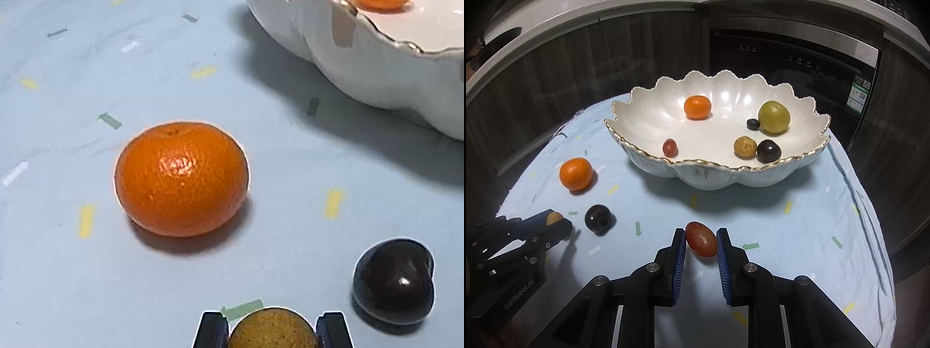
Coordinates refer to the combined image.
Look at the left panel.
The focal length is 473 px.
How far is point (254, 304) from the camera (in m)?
0.153
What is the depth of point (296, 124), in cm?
21.5
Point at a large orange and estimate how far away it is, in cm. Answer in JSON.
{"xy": [181, 188], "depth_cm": 14.8}
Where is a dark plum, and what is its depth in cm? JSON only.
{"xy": [392, 284], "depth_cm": 13.6}
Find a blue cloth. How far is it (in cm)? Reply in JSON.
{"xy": [32, 223], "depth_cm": 17.2}
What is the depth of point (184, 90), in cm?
23.2
